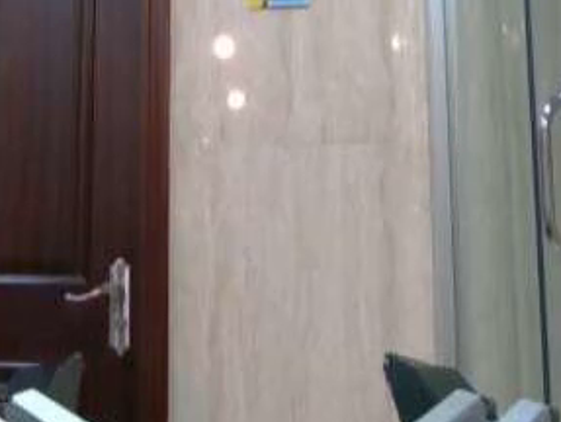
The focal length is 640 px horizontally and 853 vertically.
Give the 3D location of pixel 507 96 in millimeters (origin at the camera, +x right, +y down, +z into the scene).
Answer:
(425, -165, 1256)

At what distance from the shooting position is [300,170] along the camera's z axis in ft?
4.236

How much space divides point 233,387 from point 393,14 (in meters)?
0.653

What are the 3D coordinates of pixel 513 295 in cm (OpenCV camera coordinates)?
(42.3, 11.6, 123.7)

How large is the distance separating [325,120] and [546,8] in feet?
1.642

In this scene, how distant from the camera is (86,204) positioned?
1.362m

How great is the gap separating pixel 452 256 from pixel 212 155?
0.485 metres

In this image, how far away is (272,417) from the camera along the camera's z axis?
1.249 m

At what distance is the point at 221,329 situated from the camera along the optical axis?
49.50 inches

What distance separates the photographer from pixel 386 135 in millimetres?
1305

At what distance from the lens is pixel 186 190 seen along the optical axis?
1276 millimetres

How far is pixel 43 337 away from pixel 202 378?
0.369 meters

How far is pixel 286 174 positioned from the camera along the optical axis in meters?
1.288

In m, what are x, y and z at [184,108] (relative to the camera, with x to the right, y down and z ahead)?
(-0.200, -0.159, 1.290)

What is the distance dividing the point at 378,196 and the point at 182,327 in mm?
434

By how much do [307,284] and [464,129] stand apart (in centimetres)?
37.5

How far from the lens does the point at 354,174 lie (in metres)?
1.295

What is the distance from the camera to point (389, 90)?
1.312 metres
